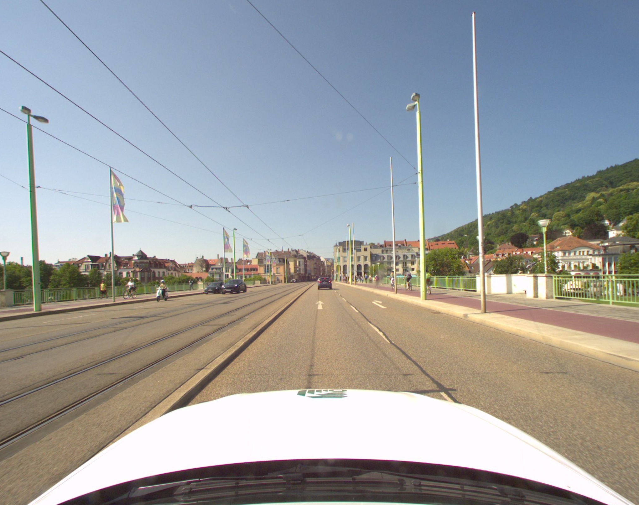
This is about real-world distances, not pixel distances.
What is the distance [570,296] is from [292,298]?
14815 mm

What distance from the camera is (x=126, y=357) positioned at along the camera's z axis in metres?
5.68

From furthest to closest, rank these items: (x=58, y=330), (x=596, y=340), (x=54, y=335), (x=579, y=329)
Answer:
(x=58, y=330), (x=54, y=335), (x=579, y=329), (x=596, y=340)

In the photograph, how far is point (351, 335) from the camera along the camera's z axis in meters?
7.69

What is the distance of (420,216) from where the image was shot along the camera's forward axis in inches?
644

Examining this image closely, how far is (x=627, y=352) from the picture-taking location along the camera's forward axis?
4895 mm

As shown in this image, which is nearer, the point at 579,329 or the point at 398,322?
the point at 579,329

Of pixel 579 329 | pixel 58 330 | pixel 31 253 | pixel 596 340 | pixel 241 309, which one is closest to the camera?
pixel 596 340

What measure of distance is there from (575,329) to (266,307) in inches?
451

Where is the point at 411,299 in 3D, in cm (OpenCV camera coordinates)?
(510, 258, 1679)

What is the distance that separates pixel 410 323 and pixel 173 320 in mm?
8120

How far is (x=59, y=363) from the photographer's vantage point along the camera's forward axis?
525 centimetres

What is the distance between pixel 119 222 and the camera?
22884mm

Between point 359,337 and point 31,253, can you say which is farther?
point 31,253

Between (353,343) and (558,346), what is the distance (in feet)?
13.5

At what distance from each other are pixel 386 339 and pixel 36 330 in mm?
11763

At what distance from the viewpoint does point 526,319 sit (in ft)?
27.4

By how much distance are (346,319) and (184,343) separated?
554 centimetres

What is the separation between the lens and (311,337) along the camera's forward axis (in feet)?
24.4

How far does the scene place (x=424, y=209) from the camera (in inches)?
645

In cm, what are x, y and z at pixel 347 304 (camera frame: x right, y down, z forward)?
(152, 280, 1637)

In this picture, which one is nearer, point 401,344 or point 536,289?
point 401,344

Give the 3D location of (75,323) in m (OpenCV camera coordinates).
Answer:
(-9.51, 2.75, 11.60)
